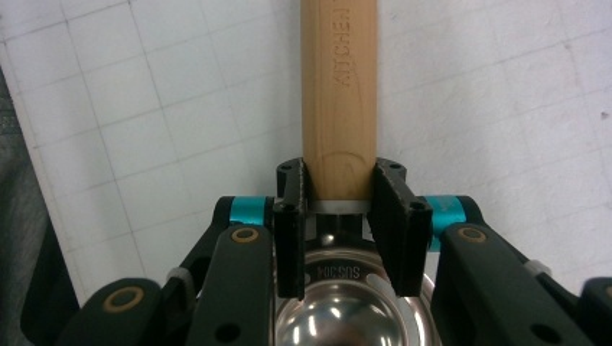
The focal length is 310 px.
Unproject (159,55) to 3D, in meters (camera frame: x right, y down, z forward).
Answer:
(-0.051, -0.041, 0.110)

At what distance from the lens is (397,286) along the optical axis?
0.073m

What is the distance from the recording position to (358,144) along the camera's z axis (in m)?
0.085

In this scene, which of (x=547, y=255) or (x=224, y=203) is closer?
(x=224, y=203)

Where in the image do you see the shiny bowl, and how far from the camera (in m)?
[339,309], 0.089 m

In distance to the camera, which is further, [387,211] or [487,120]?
[487,120]

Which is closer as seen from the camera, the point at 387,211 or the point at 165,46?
the point at 387,211

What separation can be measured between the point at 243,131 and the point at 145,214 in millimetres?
46

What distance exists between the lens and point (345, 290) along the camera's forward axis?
8.8 centimetres

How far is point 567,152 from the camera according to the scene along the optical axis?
10.7 centimetres

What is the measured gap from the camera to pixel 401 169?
0.084 meters

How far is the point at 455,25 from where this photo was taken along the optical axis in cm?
10.7

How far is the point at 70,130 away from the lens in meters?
0.111

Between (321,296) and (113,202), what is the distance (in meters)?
0.081

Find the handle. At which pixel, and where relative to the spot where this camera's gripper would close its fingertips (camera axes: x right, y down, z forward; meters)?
(339, 87), offset (0.000, -0.029, -0.030)

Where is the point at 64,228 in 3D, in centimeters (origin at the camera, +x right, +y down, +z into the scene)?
(-8.7, 2.0, 11.3)

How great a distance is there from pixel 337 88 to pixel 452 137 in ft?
0.165

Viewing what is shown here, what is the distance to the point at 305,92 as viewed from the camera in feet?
0.291

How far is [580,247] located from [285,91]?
0.116 metres
